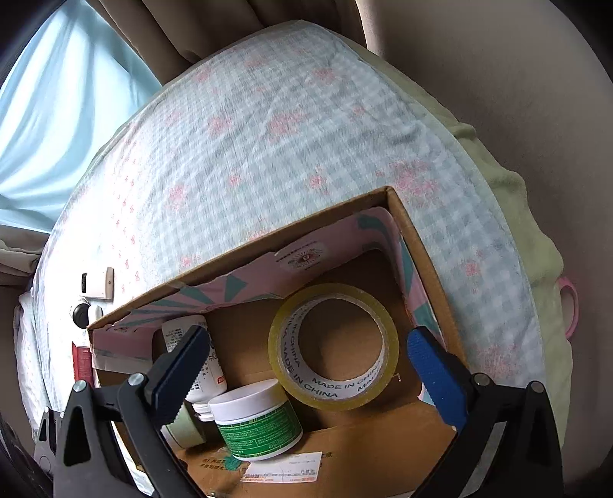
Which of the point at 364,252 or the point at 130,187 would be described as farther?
the point at 130,187

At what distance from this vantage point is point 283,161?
23.9cm

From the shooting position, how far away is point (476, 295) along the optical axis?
166mm

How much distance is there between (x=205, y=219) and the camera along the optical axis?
25.5 cm

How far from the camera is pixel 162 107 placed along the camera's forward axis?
348mm

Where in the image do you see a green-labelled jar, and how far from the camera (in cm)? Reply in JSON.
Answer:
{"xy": [257, 421], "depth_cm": 14.2}

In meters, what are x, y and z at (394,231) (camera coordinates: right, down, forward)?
(0.046, -0.016, 0.117)

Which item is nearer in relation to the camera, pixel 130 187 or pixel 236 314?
pixel 236 314

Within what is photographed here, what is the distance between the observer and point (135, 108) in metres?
0.55

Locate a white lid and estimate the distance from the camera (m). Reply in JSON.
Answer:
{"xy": [246, 400], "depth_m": 0.148}

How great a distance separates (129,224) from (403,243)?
0.39 metres

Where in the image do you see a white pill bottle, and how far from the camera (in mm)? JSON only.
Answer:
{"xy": [215, 375], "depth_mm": 193}

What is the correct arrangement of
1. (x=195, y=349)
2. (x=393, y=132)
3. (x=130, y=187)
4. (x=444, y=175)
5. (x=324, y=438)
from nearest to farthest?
1. (x=195, y=349)
2. (x=324, y=438)
3. (x=444, y=175)
4. (x=393, y=132)
5. (x=130, y=187)

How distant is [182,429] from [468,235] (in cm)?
32.8

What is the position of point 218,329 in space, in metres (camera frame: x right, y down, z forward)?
(-0.090, 0.069, 0.221)

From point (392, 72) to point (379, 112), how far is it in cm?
11.7

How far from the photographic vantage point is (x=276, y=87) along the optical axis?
0.27m

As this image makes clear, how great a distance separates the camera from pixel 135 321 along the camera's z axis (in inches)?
7.05

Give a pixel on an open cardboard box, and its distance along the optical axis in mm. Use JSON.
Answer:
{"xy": [418, 247], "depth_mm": 97}

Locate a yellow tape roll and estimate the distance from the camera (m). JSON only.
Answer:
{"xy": [333, 345], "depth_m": 0.193}

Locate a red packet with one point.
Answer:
[81,360]

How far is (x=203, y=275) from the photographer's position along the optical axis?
0.429 ft

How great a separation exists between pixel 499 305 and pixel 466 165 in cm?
13.7
